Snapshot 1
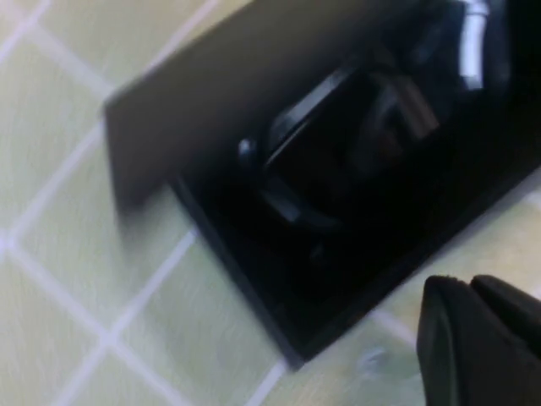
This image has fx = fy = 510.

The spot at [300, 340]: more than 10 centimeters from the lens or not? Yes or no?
Yes
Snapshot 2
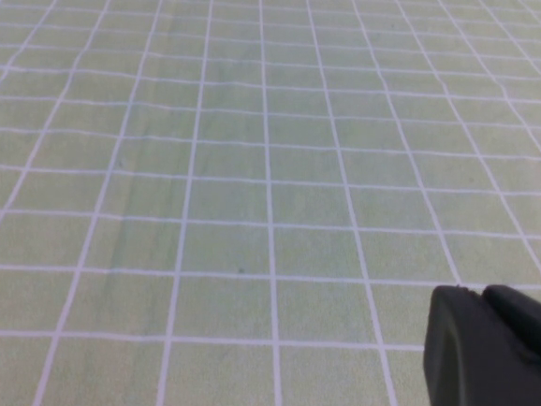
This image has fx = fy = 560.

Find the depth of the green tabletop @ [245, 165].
35.7 centimeters
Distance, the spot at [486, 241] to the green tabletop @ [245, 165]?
14.9 centimeters
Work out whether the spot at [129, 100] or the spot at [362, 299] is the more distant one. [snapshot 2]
The spot at [129, 100]
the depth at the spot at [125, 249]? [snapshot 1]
14.6 centimeters
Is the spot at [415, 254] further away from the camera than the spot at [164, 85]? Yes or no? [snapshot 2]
No
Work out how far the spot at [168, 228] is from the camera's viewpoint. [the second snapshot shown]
30.7 centimeters
